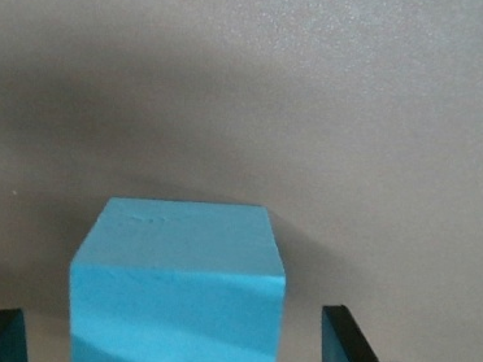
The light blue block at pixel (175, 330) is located 0.02 m from the end effector's fingertips.
